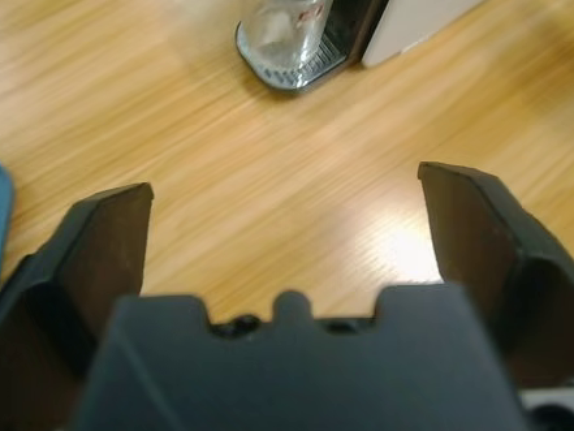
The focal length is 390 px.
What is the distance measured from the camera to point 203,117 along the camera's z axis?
0.34 m

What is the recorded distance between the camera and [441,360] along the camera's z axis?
0.05 meters

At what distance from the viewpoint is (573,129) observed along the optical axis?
376 mm

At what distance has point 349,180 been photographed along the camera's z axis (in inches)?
13.48

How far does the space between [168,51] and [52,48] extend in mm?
101

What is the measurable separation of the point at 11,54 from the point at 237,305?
0.30 meters

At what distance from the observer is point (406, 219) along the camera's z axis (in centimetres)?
34.0

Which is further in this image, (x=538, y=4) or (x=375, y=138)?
(x=538, y=4)

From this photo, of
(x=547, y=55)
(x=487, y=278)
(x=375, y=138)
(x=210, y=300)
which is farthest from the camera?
(x=547, y=55)

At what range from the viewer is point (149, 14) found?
35.5 cm

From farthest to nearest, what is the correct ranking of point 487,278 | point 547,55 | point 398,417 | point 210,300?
point 547,55 → point 210,300 → point 487,278 → point 398,417

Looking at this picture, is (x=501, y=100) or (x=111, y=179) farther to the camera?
(x=501, y=100)

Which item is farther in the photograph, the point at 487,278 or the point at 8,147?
the point at 8,147

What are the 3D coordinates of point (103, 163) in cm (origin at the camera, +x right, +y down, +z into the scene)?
(-15.5, -4.4, 32.3)

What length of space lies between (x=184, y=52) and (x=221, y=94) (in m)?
0.05

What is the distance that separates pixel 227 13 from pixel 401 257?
0.28 m

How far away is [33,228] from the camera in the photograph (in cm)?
30.7

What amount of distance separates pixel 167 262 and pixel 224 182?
0.08 metres

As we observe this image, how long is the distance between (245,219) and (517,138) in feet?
0.88

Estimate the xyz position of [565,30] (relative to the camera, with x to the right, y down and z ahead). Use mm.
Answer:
(289, -192, 400)

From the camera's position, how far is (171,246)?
1.035 ft

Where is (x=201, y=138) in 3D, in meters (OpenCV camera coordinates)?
(-0.075, -0.067, 0.336)

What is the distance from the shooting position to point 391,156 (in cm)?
35.1
